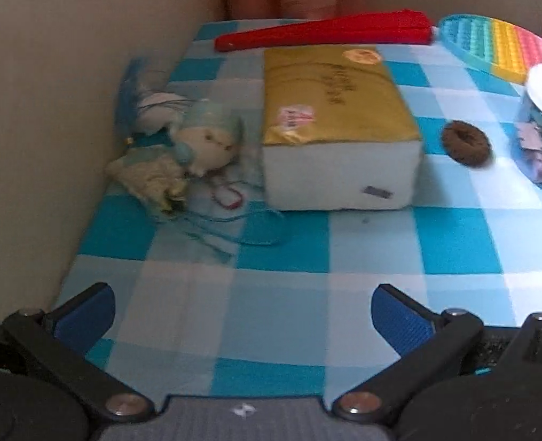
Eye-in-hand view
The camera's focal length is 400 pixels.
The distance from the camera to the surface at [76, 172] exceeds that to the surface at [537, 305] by 4.6 centimetres.
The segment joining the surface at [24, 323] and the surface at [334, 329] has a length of 15.6 centimetres.
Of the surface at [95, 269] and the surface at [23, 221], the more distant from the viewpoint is the surface at [95, 269].
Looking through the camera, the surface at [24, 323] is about 8.5 centimetres away.
